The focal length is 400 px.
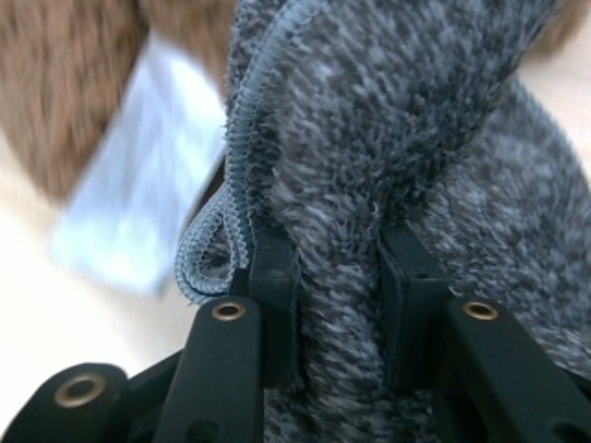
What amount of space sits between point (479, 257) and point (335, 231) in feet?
0.12

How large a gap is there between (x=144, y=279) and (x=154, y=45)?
81 mm

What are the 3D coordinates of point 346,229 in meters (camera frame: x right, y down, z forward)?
(0.011, 0.002, 0.085)

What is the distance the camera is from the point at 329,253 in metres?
0.09

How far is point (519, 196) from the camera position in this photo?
0.309 ft

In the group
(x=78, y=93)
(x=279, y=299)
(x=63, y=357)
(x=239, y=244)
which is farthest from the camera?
(x=63, y=357)

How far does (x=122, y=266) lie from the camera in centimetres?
14.9

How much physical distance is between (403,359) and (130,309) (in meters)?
0.10

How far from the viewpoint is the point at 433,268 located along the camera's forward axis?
77 mm

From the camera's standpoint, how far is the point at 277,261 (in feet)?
0.27

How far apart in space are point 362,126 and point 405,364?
0.05m

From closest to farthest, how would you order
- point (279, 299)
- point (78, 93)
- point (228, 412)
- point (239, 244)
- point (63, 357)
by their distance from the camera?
point (228, 412)
point (279, 299)
point (239, 244)
point (78, 93)
point (63, 357)

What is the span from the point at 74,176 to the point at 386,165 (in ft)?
0.33

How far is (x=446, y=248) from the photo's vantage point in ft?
0.32

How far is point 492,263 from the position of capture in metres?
0.09

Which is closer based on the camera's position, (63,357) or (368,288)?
(368,288)

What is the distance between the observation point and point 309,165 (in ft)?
0.27

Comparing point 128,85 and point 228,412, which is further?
point 128,85

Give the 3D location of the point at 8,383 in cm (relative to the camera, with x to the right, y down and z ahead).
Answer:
(-9.8, 5.5, 13.5)

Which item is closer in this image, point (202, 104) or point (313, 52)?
point (313, 52)

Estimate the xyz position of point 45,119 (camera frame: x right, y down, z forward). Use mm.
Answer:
(-76, -31, 121)

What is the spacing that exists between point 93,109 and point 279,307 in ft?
0.29

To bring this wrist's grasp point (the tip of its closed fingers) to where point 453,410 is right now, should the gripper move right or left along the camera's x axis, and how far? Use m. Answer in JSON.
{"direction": "right", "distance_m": 0.018}

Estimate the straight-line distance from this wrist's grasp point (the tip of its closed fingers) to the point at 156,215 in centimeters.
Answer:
6.9

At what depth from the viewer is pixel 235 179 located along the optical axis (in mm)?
91

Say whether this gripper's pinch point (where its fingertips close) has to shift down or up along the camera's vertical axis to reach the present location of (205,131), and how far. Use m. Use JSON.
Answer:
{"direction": "up", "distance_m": 0.036}

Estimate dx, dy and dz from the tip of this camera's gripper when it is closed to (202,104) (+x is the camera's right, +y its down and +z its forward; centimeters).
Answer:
(-3.9, -4.5, 2.0)
